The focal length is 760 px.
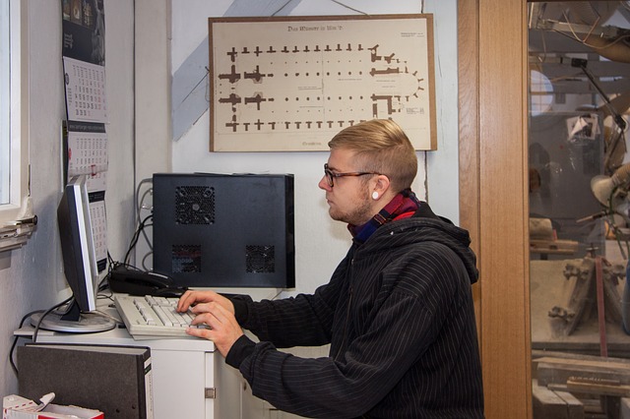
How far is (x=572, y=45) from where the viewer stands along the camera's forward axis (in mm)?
2686

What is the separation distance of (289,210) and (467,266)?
0.84m

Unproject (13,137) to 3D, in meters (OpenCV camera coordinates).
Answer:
(-0.67, -0.16, 1.69)

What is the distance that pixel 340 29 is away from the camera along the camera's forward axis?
2.67m

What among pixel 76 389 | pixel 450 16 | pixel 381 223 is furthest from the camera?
pixel 450 16

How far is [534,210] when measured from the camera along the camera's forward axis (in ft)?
8.86

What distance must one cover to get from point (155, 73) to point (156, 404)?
4.68 ft

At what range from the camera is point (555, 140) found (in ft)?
8.82

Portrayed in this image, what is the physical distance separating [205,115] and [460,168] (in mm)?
935

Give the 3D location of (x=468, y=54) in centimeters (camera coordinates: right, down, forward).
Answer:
(54, -54, 264)

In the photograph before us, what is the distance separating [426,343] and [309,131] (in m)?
1.25

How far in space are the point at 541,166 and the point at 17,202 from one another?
179 centimetres

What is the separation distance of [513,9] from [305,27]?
0.72 metres

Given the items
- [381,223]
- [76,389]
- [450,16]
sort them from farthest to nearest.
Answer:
1. [450,16]
2. [381,223]
3. [76,389]

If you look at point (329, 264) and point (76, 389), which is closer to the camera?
point (76, 389)

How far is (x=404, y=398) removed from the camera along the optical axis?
5.44 feet

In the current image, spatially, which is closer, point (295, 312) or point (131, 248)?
point (295, 312)

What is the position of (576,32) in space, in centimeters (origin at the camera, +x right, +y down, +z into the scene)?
(93, -63, 269)

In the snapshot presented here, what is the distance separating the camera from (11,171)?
5.52 feet

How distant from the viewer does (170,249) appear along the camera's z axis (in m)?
2.43

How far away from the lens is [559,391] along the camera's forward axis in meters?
2.75

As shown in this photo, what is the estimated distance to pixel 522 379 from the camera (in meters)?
2.62
